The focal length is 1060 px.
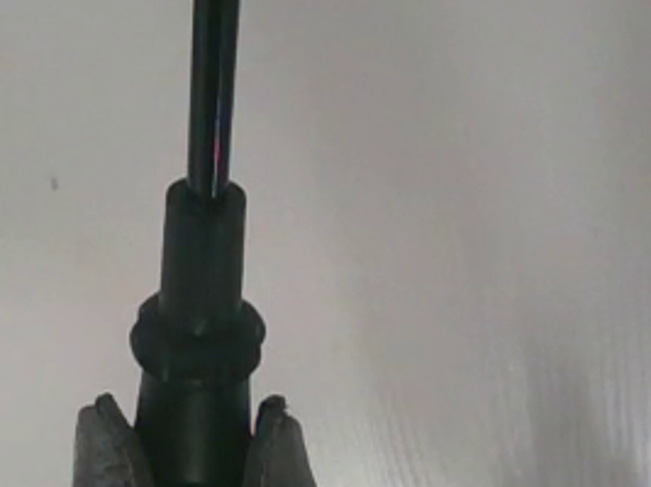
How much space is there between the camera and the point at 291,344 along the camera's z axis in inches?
14.18

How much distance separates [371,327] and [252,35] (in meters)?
0.107

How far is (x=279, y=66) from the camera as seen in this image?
0.315 meters

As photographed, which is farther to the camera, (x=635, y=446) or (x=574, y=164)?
(x=635, y=446)

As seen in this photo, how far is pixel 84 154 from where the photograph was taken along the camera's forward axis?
329mm

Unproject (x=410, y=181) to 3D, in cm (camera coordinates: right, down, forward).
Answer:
(2.5, -1.9, 33.2)

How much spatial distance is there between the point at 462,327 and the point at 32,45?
16.5 cm

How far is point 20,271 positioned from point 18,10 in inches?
3.52

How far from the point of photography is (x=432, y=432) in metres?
0.376

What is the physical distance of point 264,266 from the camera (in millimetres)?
346

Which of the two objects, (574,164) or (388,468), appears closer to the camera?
(574,164)

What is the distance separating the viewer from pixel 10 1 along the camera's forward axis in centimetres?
30.7

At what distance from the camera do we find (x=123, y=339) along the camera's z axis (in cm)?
36.1

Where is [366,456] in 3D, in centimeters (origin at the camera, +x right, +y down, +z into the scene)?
(1.4, 7.8, 38.2)

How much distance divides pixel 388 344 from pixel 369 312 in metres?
0.014

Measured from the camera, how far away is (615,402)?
14.57 inches

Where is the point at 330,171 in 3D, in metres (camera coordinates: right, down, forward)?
(0.000, -0.022, 0.331)

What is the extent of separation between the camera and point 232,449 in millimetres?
122

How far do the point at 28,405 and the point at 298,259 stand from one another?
0.384 ft
